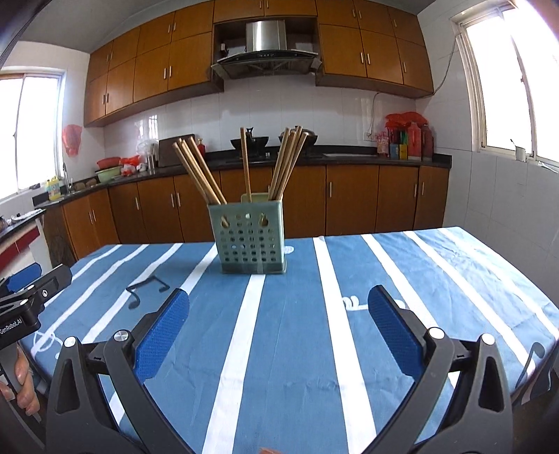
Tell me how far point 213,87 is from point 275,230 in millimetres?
1809

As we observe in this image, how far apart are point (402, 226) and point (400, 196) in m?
0.270

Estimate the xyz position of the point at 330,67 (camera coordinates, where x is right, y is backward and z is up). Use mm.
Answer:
(408, -1346, 1280)

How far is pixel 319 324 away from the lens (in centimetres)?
27.5

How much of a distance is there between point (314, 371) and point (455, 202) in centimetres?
191.7

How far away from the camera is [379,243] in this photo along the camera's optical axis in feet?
1.607

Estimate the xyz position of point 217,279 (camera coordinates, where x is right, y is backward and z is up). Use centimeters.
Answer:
(-12.1, -39.9, -10.1)

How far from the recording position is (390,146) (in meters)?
1.754

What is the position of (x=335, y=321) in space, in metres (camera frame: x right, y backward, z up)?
(0.079, -0.276, -0.133)

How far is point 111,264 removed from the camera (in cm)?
45.7

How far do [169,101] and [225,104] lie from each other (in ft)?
1.965

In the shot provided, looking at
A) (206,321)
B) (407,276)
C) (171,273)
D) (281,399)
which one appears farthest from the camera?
(171,273)

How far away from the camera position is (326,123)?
1846 mm

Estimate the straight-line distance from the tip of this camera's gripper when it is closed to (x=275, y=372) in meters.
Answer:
0.149

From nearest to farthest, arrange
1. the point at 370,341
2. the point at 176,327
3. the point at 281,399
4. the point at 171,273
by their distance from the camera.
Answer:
the point at 176,327 < the point at 281,399 < the point at 370,341 < the point at 171,273

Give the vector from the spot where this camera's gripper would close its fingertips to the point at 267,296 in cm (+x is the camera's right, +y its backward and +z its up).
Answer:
(-2.0, -21.4, -7.8)

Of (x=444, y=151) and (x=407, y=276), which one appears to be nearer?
(x=407, y=276)

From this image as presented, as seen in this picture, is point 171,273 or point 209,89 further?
point 209,89

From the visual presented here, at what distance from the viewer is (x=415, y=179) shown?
1.452 metres

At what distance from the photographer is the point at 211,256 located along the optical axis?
0.494 meters

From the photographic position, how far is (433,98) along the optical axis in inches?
54.54

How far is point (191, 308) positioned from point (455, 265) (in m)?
0.528

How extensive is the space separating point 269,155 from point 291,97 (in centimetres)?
69.3

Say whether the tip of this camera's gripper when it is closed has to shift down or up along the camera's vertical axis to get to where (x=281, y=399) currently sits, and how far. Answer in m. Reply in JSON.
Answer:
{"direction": "down", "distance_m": 0.141}

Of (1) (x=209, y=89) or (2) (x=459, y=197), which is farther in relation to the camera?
(1) (x=209, y=89)

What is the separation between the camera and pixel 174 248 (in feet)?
1.807

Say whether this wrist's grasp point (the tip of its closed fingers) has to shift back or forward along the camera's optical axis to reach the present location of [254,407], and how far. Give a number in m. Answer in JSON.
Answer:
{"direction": "forward", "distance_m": 0.032}
